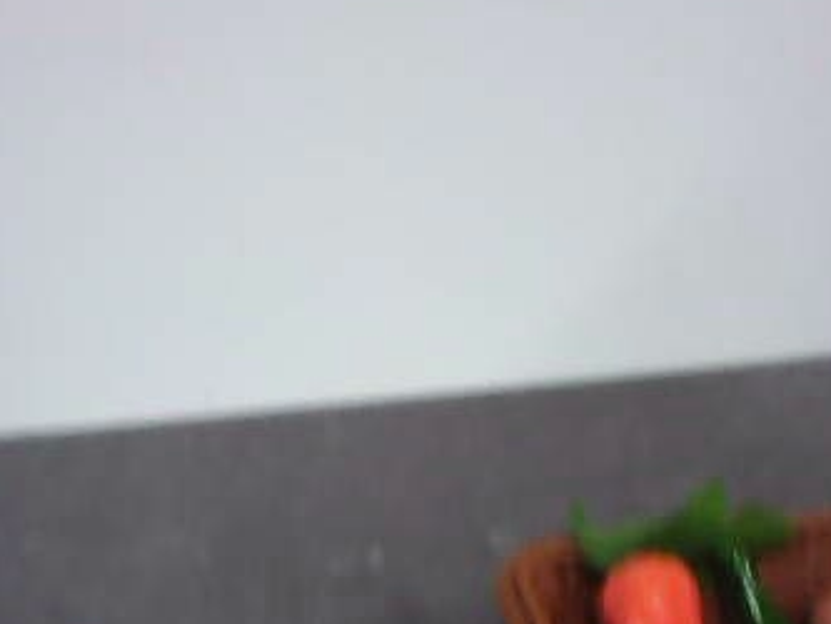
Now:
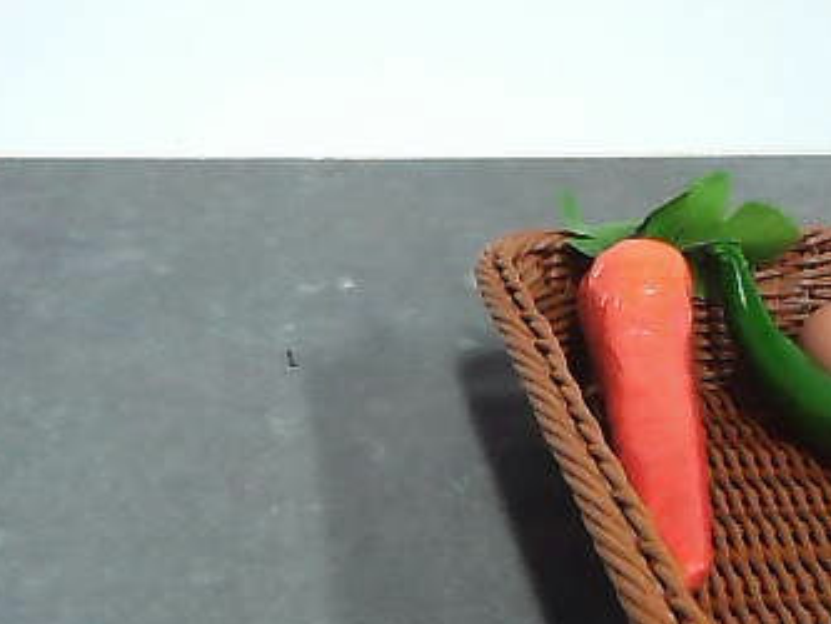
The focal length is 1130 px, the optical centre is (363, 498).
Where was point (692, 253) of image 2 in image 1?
[698, 558]
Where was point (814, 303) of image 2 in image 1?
[820, 584]
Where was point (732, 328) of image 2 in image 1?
[743, 622]
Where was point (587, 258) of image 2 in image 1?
[600, 569]
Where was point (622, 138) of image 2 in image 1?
[625, 359]
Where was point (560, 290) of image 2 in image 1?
[577, 607]
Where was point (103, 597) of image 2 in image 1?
out of view
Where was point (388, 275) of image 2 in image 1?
[414, 543]
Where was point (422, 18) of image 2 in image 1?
[427, 275]
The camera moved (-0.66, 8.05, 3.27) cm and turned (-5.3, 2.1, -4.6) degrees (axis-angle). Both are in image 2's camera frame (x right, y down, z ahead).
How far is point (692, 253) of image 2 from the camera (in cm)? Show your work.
Match in image 1: (698, 558)
Lens distortion: small
Without the rotation = (698, 558) rotated by (5.3, -2.1, 4.6) degrees = (651, 478)
Shift in y = 478 - 253 = 225 px
Pixels from centre = 478 - 498 = -20 px
Depth = (focal length * move down - pixels from centre * move ahead) / shift = (1130 * 8.05 - (-20) * 3.27) / 225 = (9096.5 - (-65.4)) / 225 = 9161.9 / 225 = 40.7 cm
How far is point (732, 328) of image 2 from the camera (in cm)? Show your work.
Match in image 1: (743, 622)
Lens distortion: small
Without the rotation = (743, 622) rotated by (5.3, -2.1, 4.6) degrees = (688, 544)
Shift in y = 544 - 328 = 216 px
Pixels from centre = 544 - 498 = 46 px
Depth = (focal length * move down - pixels from centre * move ahead) / shift = (1130 * 8.05 - 46 * 3.27) / 216 = (9096.5 - 150.42) / 216 = 8946.08 / 216 = 41.4 cm
